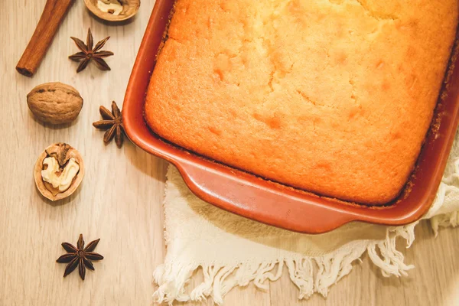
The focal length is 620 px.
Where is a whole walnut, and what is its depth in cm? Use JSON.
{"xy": [54, 102], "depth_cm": 42.8}
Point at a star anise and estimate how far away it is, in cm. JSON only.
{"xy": [79, 256], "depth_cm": 43.4}
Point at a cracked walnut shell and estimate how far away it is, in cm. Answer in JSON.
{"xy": [58, 171], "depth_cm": 43.4}
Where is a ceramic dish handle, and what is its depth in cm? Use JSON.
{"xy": [261, 201], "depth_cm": 39.1}
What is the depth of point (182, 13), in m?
0.414
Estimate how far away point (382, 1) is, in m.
0.396
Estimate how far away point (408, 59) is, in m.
0.398
